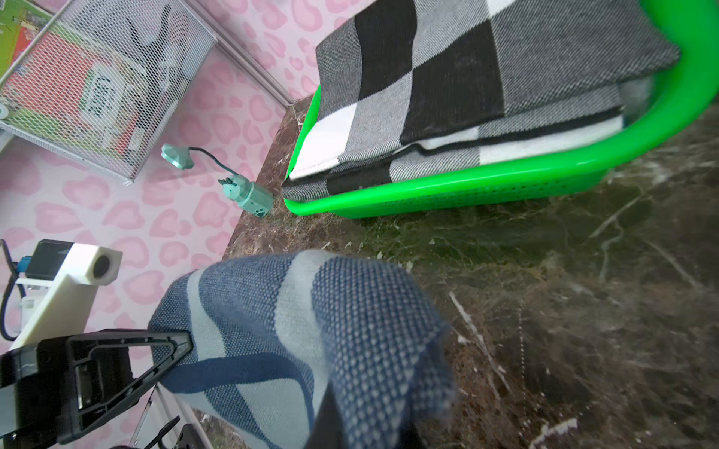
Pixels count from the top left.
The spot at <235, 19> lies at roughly 60.6 cm from the camera.
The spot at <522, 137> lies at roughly 17.5 cm from the camera.
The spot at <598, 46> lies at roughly 15.8 cm from the camera.
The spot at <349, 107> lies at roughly 30.8 cm from the camera.
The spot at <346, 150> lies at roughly 26.8 cm from the camera.
